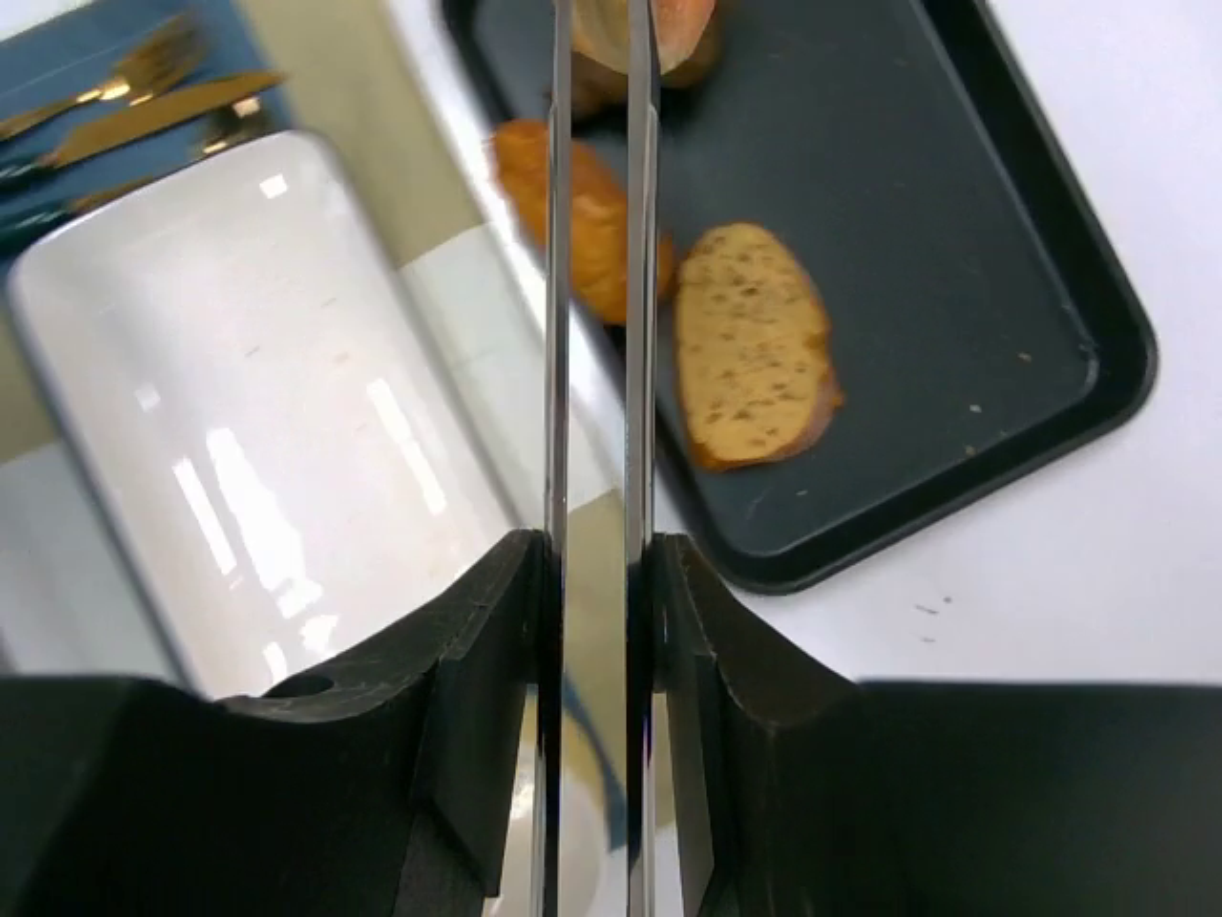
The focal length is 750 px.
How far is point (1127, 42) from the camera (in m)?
0.38
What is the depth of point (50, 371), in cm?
32.5
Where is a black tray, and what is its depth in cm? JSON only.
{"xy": [875, 132], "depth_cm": 37.1}
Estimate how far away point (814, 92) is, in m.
0.37
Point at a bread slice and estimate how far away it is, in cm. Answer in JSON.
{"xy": [753, 329], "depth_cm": 34.3}
